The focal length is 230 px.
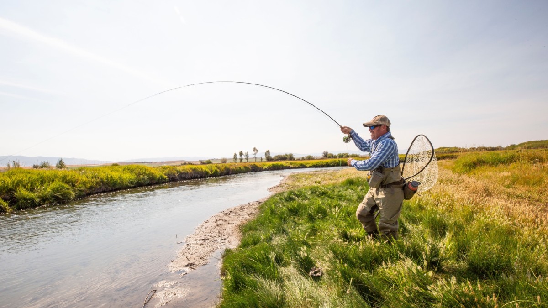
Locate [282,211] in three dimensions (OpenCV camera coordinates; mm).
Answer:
(306, 2070, 8250)

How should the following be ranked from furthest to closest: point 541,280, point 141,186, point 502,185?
1. point 141,186
2. point 502,185
3. point 541,280

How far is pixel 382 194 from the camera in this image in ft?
13.8

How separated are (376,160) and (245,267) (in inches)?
130

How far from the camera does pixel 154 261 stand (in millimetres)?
6547

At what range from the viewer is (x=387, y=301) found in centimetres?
265

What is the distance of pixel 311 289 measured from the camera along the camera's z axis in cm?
327

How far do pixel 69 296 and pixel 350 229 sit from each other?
250 inches

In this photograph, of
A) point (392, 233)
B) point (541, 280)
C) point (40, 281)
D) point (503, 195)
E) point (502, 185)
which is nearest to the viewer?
point (541, 280)

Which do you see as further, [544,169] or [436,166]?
[544,169]

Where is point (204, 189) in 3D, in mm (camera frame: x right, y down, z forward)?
(-6860, 3464, 22406)

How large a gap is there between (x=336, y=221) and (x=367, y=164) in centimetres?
249

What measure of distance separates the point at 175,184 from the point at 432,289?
28.3m

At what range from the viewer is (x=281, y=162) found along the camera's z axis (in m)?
67.2

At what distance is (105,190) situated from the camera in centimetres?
2038

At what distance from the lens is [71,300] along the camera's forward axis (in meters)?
4.78

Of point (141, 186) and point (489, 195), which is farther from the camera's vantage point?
point (141, 186)

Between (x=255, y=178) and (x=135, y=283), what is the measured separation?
2948cm

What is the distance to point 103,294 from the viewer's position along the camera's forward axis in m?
4.95

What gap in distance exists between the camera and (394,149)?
416 centimetres

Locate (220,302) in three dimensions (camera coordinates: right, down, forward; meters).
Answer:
(-0.93, 2.60, 3.98)

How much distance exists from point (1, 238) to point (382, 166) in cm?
1307

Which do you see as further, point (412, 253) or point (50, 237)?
point (50, 237)
